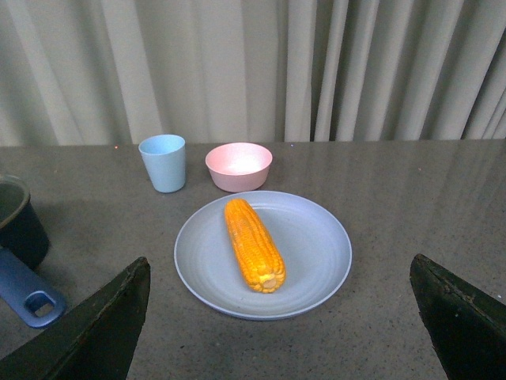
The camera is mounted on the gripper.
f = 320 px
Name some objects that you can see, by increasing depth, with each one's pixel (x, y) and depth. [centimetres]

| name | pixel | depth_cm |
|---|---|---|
| yellow corn cob | [262, 266] | 34.7 |
| blue pan | [24, 243] | 39.1 |
| light gray plate | [315, 246] | 42.8 |
| light blue cup | [164, 157] | 50.3 |
| pink bowl | [236, 167] | 61.0 |

